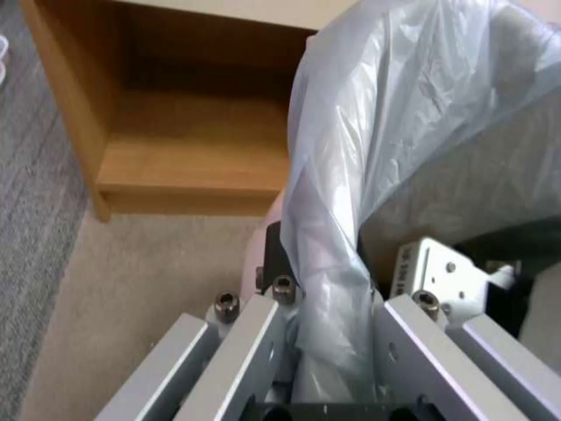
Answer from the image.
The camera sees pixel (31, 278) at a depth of 0.409m.
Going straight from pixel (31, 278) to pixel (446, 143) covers 0.528m.
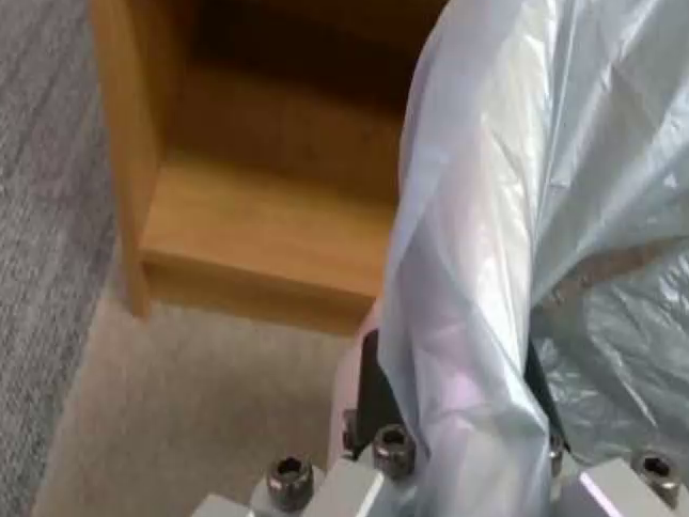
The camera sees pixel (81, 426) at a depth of 0.411m.
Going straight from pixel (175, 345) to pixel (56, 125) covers 0.230m.
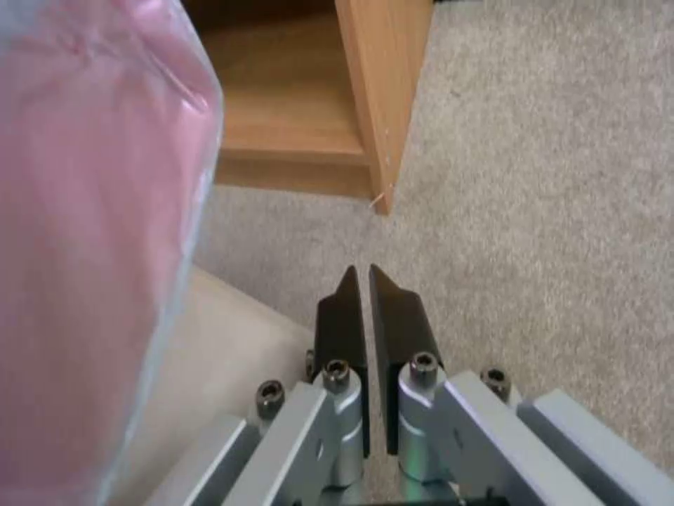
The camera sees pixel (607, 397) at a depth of 0.264m.
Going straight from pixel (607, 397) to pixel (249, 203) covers 0.400m.
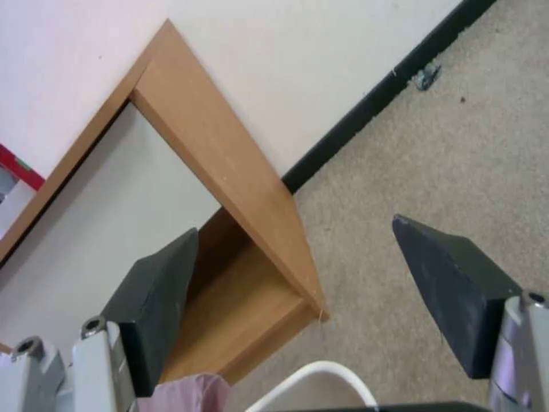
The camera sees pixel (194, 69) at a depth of 0.546m.
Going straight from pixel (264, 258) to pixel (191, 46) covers 0.378m.
